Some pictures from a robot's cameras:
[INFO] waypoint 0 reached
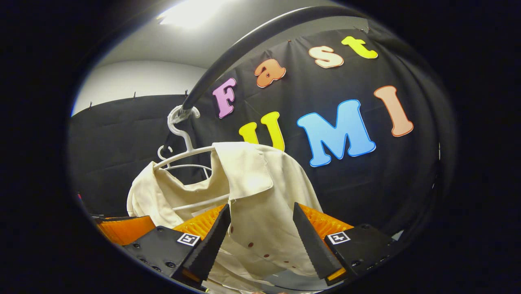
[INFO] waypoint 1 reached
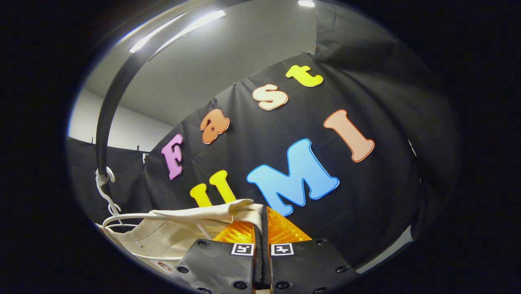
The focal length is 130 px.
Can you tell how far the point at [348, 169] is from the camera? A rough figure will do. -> 49 centimeters.
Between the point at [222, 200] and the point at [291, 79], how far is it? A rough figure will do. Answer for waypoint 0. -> 74 centimeters.
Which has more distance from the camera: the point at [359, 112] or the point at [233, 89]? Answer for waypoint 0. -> The point at [233, 89].
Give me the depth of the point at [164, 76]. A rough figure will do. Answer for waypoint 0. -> 123 centimeters.
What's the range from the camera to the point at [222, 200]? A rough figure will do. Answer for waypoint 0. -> 20 centimeters.
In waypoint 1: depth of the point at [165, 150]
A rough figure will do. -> 81 centimeters.
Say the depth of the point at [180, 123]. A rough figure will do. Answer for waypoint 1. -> 85 centimeters.
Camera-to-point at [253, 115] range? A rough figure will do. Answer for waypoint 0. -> 79 centimeters.
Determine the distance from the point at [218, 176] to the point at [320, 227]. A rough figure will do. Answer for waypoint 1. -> 58 centimeters.
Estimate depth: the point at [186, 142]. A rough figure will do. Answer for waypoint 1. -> 78 centimeters.
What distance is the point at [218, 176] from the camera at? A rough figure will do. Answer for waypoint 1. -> 64 centimeters.
